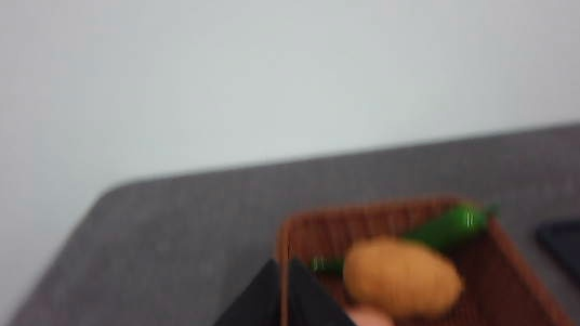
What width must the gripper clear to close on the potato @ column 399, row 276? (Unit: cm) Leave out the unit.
6
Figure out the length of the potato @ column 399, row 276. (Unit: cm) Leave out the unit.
9
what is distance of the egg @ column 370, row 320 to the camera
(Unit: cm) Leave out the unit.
36
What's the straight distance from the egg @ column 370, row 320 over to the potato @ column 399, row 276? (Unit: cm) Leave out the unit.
4
